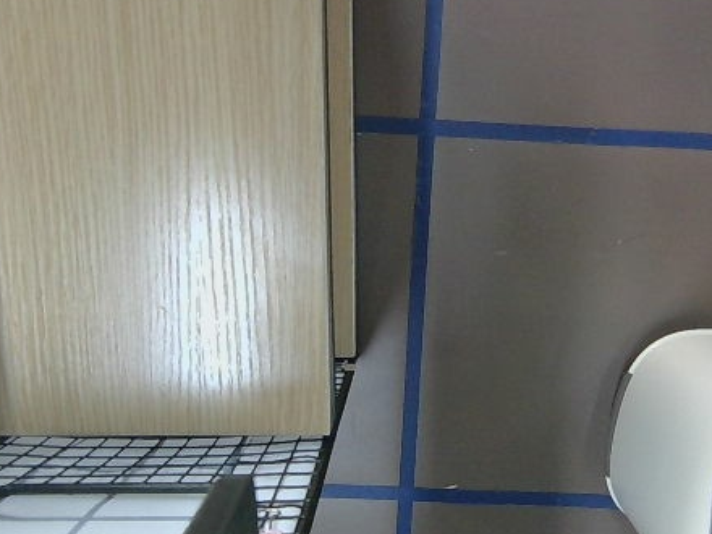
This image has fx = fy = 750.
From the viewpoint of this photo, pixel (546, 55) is 460 millimetres away.
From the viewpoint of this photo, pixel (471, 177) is 467 millimetres away.
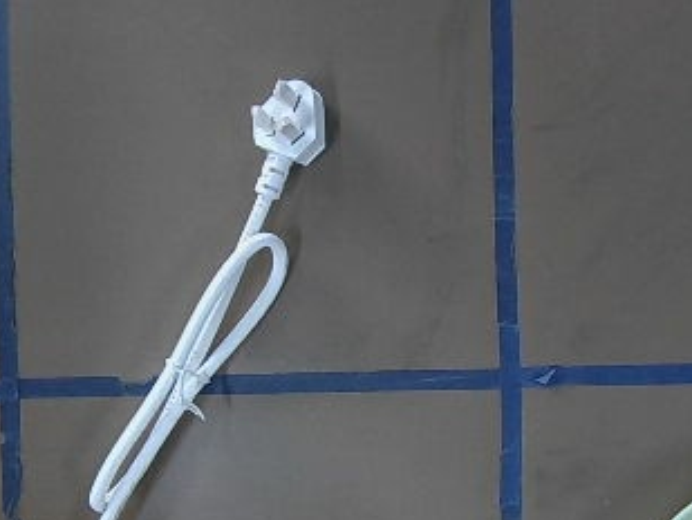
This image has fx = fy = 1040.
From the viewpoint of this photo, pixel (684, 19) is 492 millimetres away.
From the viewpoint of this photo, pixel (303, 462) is 510 millimetres away.
